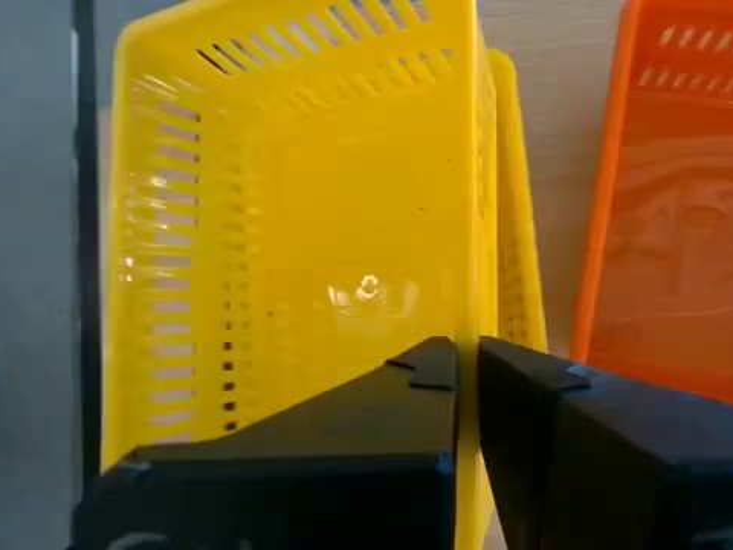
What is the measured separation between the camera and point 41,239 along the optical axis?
52.67 inches

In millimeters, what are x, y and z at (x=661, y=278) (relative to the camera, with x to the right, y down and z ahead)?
(132, 2, 208)

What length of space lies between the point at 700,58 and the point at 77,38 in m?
1.58

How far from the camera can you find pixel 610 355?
212mm

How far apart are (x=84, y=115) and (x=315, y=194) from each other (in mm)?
1405

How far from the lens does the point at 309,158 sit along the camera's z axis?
196 mm

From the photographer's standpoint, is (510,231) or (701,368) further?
(701,368)

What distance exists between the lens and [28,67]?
1394 millimetres

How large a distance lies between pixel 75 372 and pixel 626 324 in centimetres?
136.9

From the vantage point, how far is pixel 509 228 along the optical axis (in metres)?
0.16

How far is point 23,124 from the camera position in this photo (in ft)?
4.53

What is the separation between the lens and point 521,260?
15.7 centimetres

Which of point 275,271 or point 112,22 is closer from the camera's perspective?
point 275,271

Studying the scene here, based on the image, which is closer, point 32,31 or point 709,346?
point 709,346

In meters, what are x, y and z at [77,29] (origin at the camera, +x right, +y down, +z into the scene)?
(-0.759, -0.647, 1.382)

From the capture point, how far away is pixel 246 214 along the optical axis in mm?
200

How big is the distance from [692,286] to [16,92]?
1666 millimetres

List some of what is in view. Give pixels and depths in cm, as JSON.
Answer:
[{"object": "top yellow basket", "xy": [306, 229], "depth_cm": 19.6}, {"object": "shelf", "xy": [732, 229], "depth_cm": 20.1}]
